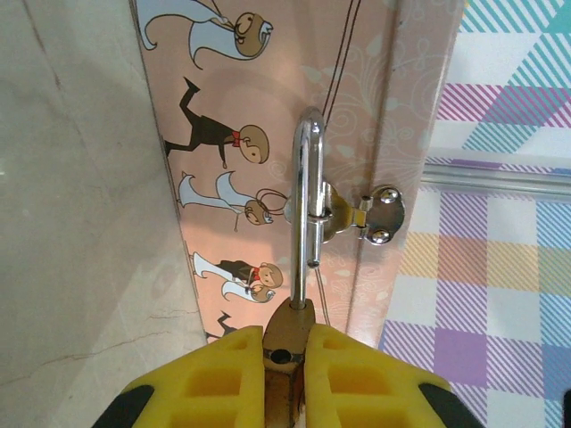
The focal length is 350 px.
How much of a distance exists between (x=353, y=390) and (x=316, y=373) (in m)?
0.01

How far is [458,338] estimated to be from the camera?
0.63 meters

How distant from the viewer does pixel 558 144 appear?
0.57 metres

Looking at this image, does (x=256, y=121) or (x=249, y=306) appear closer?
(x=256, y=121)

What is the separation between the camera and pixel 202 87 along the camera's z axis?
0.10 metres

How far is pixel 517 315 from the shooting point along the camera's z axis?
0.62 meters

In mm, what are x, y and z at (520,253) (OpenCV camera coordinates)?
(454, 73, 655)

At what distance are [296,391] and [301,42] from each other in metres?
0.09

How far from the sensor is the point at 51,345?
0.266 ft

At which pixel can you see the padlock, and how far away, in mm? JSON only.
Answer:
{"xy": [303, 267], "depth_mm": 100}

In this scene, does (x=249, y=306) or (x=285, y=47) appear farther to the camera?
(x=249, y=306)

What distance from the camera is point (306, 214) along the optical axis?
97 millimetres

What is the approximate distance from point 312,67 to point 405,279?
646 millimetres

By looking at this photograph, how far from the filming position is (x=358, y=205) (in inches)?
4.46

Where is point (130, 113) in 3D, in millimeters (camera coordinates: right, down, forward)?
(-43, -29, 101)

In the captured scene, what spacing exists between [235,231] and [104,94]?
0.07 m

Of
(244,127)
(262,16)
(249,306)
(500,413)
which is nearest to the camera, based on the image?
(262,16)

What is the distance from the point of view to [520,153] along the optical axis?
0.61 meters
